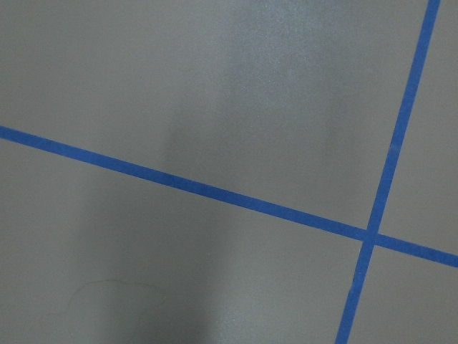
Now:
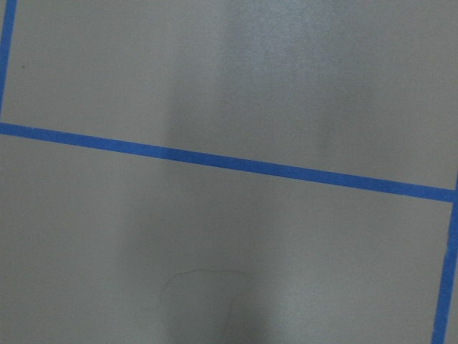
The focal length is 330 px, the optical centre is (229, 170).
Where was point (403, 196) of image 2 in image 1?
[319, 229]
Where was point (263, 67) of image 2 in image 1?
[203, 87]
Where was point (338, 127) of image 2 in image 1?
[267, 156]
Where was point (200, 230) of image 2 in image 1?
[118, 239]
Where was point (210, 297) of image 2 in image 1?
[120, 308]
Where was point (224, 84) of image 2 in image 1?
[162, 98]
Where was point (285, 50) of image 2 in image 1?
[226, 75]
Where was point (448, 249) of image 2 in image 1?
[353, 285]
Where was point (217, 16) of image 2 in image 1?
[165, 32]
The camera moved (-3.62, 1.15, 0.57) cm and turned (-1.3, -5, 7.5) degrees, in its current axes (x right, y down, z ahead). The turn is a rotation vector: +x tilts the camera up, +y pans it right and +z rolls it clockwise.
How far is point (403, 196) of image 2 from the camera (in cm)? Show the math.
In image 1: (319, 229)
Lens distortion: small
With the camera's turn undone = (319, 229) rotated by (1.3, 5, -7.5) degrees = (357, 208)
Parallax in x = 357 - 403 = -46 px
Pixels from centre = 357 - 229 = 128 px
Depth = (focal length · move right - pixels from centre · move ahead) / parallax = (330 · (-3.62) - 128 · 0.57) / (-46) = (-1194.6 - 72.96) / (-46) = -1267.56 / (-46) = 27.6 cm
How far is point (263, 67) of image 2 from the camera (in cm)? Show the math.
In image 1: (203, 87)
Lens distortion: small
With the camera's turn undone = (203, 87) rotated by (1.3, 5, -7.5) degrees = (221, 82)
Parallax in x = 221 - 263 = -42 px
Pixels from centre = 221 - 229 = -8 px
Depth = (focal length · move right - pixels from centre · move ahead) / parallax = (330 · (-3.62) - (-8) · 0.57) / (-42) = (-1194.6 - (-4.56)) / (-42) = -1190.04 / (-42) = 28.3 cm
